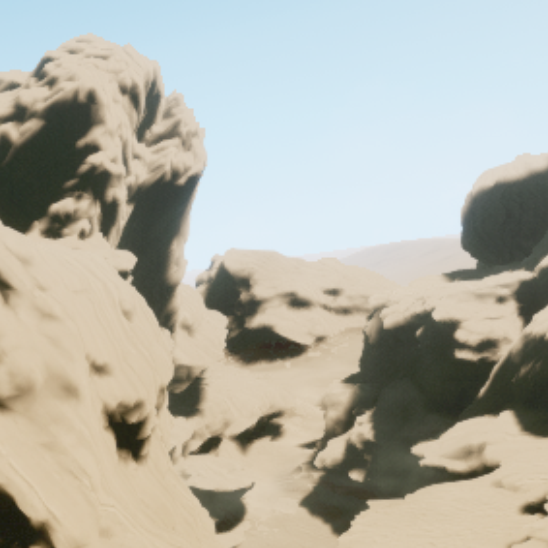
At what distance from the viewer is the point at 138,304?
38.5 metres

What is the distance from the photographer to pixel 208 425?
75484 mm

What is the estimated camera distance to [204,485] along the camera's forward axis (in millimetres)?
61645

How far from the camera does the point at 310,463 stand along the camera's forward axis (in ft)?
231

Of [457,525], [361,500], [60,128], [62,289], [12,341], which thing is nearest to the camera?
[12,341]

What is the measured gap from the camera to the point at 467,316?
2499 inches

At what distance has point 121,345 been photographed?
34.6m

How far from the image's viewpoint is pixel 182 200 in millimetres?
65457

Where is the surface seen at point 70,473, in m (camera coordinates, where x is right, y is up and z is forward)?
(-9.02, -8.84, 25.58)

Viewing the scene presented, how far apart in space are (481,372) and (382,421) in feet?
33.8

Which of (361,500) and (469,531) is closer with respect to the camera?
(469,531)

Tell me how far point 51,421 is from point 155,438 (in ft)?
31.9

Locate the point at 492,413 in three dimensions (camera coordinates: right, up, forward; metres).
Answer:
(18.00, -12.09, 54.96)

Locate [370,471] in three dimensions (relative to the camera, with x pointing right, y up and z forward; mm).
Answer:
(9133, -19123, 59720)

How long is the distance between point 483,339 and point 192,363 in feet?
107

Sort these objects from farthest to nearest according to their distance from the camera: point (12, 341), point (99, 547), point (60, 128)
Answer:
point (60, 128)
point (12, 341)
point (99, 547)

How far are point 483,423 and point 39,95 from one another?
44882 mm

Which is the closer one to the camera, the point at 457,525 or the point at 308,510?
the point at 457,525

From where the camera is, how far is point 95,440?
91.3ft

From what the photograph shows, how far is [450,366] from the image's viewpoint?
209 feet

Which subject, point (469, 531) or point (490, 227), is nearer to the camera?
point (469, 531)

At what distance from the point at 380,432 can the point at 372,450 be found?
2.05 m

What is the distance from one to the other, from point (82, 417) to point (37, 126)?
95.8ft
